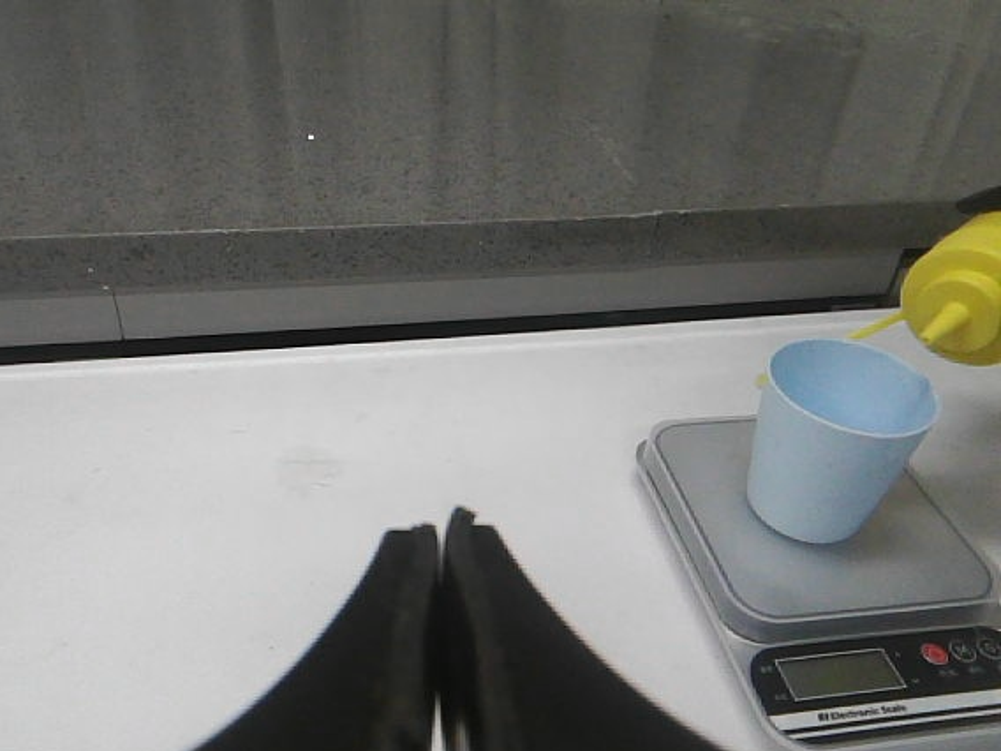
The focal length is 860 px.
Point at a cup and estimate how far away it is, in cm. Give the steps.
Position in the image: (846, 409)
Endpoints: (767, 524), (879, 349)
Apparent size = sqrt((879 - 767)^2 + (524 - 349)^2) = 208 px
Actual size: about 10.2 cm
Distance = focal length * actual size / apparent size = 860 * 10.2 / 208 = 42.2 cm
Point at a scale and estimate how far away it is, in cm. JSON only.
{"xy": [862, 642], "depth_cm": 40.9}
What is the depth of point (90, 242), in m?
0.546
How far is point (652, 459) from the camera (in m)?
0.494
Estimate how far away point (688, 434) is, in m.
0.503
